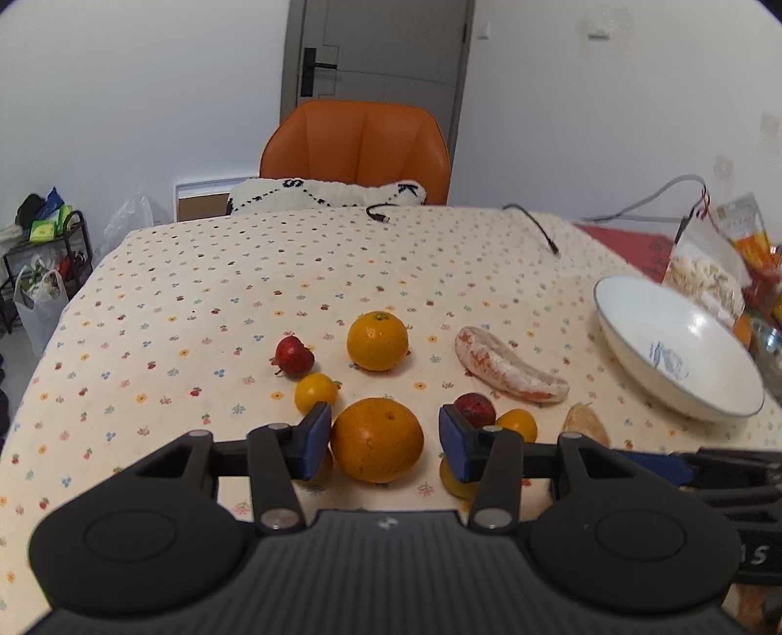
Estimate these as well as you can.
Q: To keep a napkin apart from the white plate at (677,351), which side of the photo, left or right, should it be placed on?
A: left
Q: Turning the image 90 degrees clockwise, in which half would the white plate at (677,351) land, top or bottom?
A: bottom
